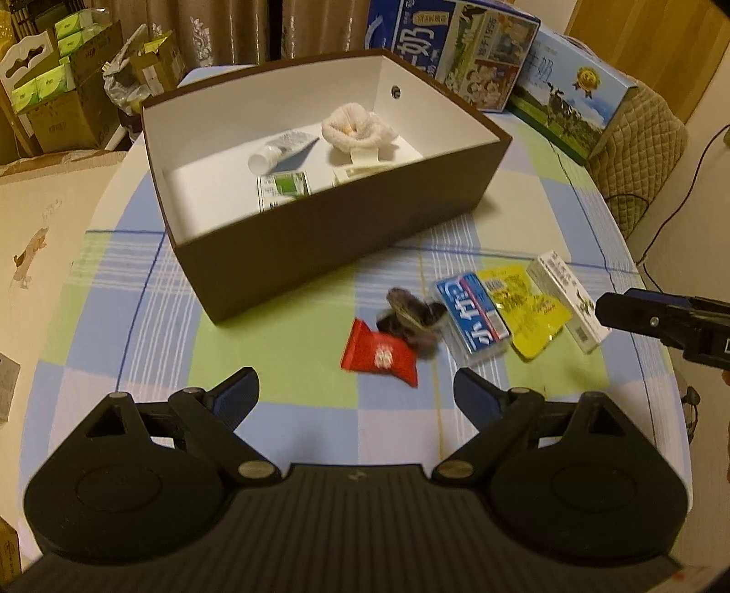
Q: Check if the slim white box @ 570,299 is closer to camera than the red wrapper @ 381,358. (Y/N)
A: N
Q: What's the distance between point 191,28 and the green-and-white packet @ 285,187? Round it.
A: about 154 cm
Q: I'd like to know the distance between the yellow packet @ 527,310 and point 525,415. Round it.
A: about 27 cm
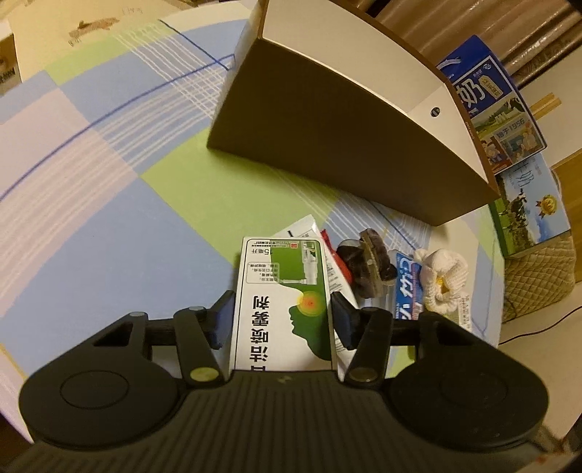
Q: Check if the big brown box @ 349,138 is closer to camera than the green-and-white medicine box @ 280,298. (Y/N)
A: N
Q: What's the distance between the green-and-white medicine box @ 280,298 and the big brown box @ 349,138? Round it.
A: about 15 cm
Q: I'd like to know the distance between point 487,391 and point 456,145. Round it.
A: about 41 cm
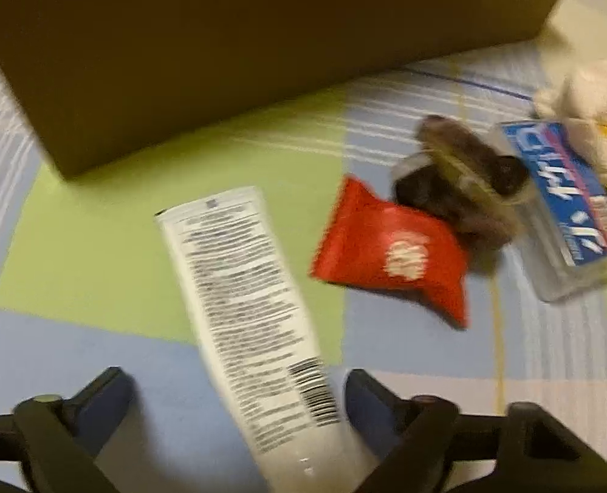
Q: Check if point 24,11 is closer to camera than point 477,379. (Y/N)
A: Y
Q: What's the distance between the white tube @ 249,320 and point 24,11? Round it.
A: about 14 cm
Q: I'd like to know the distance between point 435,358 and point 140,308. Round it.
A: about 12 cm
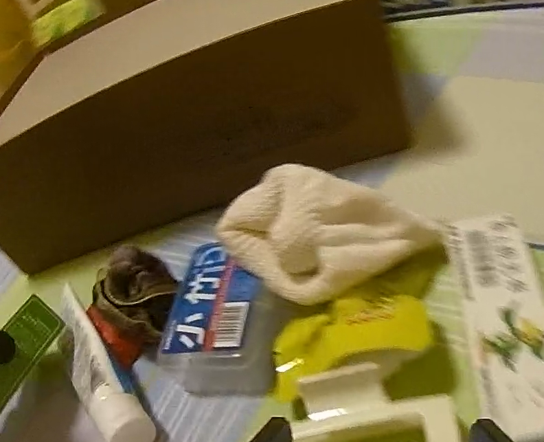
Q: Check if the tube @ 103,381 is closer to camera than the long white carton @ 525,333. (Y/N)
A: N
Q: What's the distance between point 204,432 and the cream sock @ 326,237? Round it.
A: about 12 cm
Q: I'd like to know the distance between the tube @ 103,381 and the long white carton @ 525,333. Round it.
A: about 21 cm
